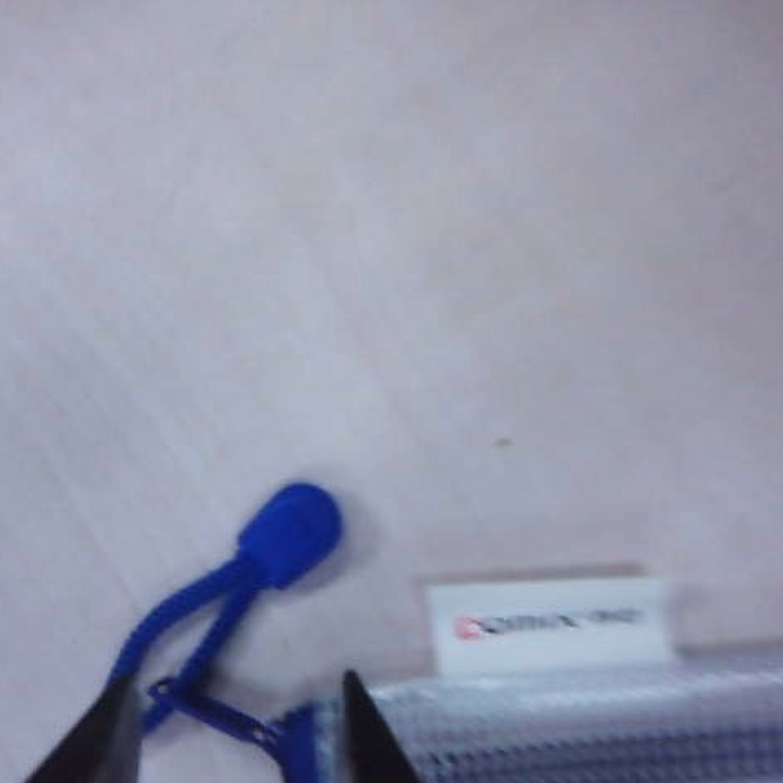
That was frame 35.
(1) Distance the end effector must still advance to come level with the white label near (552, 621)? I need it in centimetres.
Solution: 3.1 cm
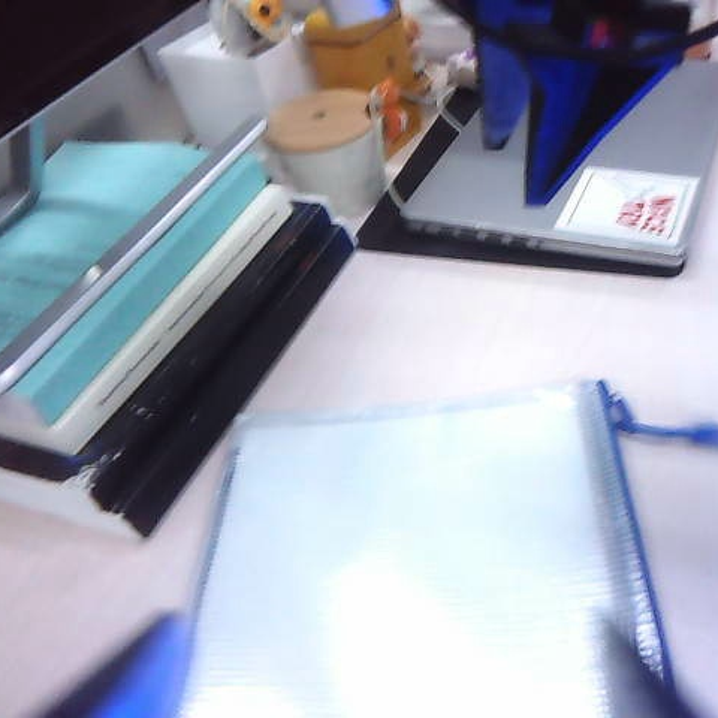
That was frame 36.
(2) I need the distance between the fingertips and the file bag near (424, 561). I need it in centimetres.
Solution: 27.0 cm
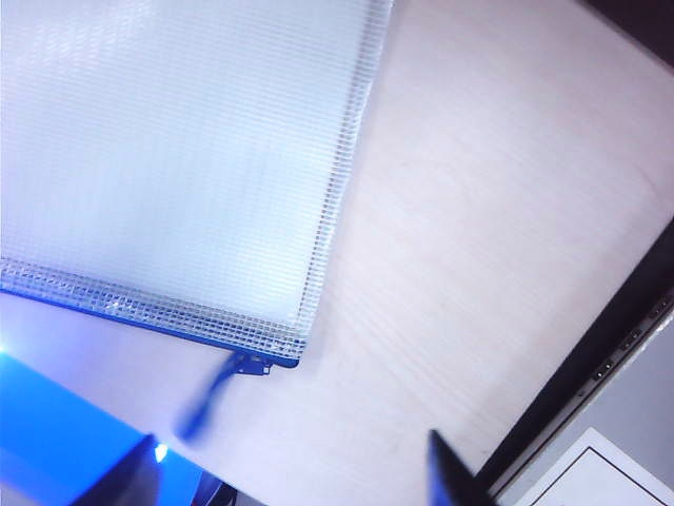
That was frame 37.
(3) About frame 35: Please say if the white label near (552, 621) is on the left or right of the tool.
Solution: right
